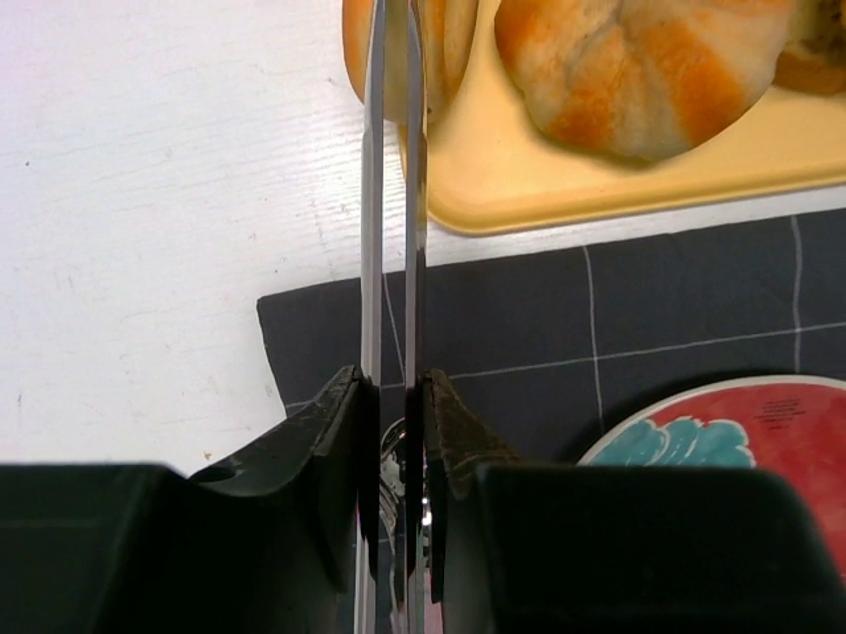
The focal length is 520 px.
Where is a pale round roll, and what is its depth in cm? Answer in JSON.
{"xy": [629, 78], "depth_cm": 18.9}
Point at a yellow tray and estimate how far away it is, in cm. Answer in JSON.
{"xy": [497, 178], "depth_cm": 25.0}
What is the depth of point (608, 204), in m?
0.246
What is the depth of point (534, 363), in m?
0.264
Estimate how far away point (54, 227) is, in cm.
28.0
